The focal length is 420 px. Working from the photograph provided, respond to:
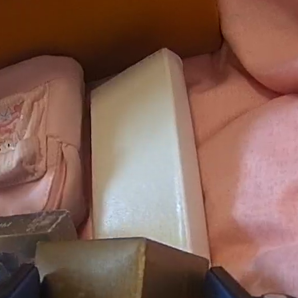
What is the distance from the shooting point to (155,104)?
0.725 ft

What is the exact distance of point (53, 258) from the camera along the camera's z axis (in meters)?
0.134

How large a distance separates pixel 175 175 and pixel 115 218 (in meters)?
0.038

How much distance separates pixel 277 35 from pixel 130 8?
0.273 ft

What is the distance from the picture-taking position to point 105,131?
233mm

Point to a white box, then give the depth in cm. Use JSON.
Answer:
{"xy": [143, 156], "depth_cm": 21.3}

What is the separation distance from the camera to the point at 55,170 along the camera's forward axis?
0.219 meters

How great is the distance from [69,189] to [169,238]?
0.062m

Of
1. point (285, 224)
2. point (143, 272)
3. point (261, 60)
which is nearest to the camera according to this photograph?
point (143, 272)

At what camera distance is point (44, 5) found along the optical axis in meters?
0.208

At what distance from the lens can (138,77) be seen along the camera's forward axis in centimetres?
23.6

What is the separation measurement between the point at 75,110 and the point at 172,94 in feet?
0.186

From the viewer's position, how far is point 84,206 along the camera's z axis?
0.228 metres

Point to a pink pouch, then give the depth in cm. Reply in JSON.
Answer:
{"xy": [16, 138], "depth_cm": 22.7}

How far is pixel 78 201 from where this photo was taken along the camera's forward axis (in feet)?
0.733

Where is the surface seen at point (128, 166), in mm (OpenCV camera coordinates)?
(-10, 8, 216)

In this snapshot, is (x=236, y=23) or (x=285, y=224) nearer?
(x=285, y=224)

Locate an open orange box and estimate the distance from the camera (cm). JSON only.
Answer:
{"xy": [40, 17], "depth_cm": 21.7}

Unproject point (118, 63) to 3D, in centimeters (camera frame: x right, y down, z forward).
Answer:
(-2.0, -5.5, 27.1)

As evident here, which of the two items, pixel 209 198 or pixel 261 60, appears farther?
pixel 261 60
